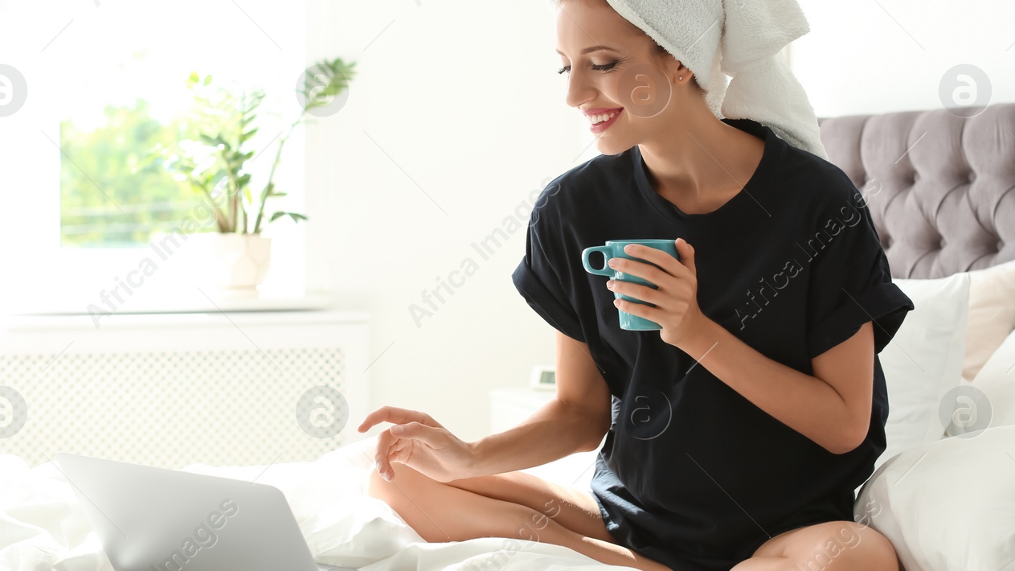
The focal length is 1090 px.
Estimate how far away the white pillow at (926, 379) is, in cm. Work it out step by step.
Opposite edges: (967, 273), (877, 465)
Real size ≈ 35.9 cm
Apparent size = √((967 − 877)² + (465 − 273)²) = 212 px
Distance from the camera = focal length × real size / apparent size = 1090 × 35.9 / 212 = 184.6 cm
